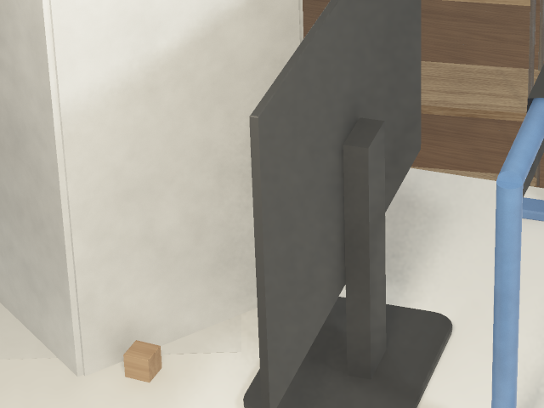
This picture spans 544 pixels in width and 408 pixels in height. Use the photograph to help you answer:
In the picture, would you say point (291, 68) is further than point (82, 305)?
No

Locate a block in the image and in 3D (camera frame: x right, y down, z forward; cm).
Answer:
(142, 361), at (-13.2, 16.0, 233.0)

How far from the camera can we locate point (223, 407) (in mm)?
2300

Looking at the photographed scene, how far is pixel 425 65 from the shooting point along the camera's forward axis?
427.7cm

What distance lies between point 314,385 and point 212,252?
0.600 feet

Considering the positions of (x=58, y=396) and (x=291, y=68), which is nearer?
(x=291, y=68)

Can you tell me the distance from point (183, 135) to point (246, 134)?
0.255 ft

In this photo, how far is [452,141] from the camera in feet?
14.859

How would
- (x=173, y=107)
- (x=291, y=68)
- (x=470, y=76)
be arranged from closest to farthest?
(x=291, y=68) → (x=173, y=107) → (x=470, y=76)

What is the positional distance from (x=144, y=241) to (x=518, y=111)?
189.5 cm

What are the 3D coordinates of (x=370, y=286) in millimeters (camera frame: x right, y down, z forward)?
(97, 82, 2259)

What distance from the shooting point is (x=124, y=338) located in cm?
236.2

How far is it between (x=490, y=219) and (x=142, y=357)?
47.8cm

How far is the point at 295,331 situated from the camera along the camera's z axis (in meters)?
2.123

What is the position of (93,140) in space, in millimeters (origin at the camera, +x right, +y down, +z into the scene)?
(-173, -62, 2229)

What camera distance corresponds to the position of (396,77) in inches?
92.44

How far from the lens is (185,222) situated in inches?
92.19

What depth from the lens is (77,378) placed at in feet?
7.713
